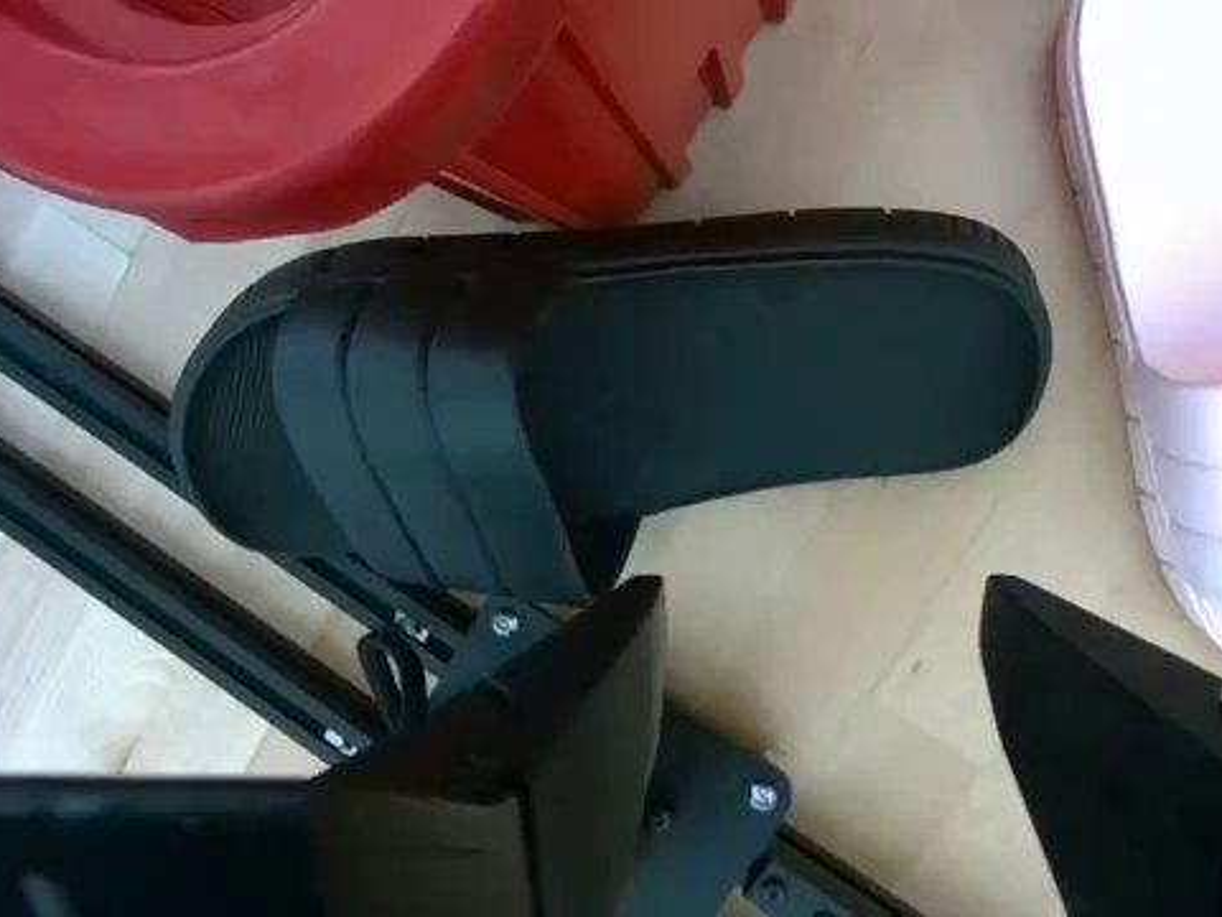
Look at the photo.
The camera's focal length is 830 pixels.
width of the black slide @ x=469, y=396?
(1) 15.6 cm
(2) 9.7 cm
(2) 9.7 cm

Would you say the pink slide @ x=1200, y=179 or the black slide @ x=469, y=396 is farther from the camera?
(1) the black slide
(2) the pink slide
(2) the pink slide

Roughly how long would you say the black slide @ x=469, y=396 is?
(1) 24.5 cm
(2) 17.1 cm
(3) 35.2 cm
(1) 24.5 cm

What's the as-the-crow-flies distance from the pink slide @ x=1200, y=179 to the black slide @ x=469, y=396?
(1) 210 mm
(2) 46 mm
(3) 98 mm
(1) 210 mm

